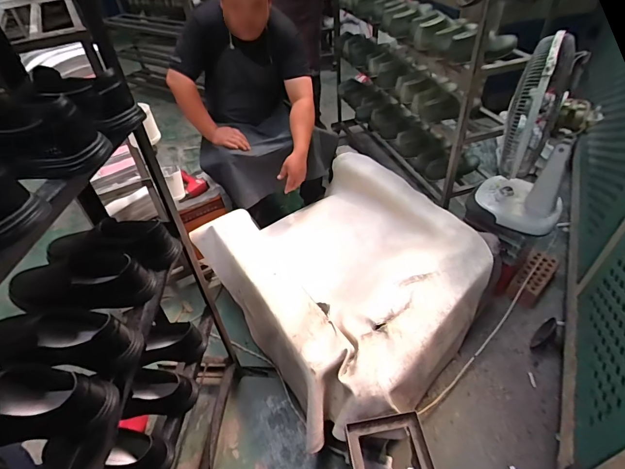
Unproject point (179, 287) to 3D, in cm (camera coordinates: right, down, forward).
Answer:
(-58.3, 23.1, 162.2)

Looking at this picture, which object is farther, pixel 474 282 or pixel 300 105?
pixel 300 105

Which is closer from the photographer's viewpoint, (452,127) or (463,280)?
(463,280)

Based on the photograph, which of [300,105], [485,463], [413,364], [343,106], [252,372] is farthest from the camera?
[343,106]

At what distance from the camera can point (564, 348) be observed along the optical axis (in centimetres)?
124.1

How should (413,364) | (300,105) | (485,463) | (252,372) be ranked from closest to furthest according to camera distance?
(413,364)
(485,463)
(252,372)
(300,105)

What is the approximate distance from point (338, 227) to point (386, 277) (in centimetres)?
33.6

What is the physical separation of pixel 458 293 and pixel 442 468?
1.729ft

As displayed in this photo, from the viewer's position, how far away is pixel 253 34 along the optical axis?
1.371 metres

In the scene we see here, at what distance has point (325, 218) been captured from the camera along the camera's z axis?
1551 millimetres

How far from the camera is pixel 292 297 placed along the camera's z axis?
112.7 centimetres

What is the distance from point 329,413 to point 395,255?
0.561 meters

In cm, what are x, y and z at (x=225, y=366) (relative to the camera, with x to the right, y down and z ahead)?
(-29.2, 44.6, 125.0)

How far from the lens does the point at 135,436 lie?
80.6cm

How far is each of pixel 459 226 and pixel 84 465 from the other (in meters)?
1.207

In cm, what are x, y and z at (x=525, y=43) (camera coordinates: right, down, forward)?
(73.0, -65.3, 126.7)

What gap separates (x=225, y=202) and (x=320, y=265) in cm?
67.4

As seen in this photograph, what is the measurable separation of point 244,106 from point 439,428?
1406 millimetres

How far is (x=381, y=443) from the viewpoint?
3.549 ft

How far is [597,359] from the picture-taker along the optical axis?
3.120ft

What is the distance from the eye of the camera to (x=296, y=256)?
52.13 inches

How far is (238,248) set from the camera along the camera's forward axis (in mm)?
1312

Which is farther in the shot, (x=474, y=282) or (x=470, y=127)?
(x=470, y=127)
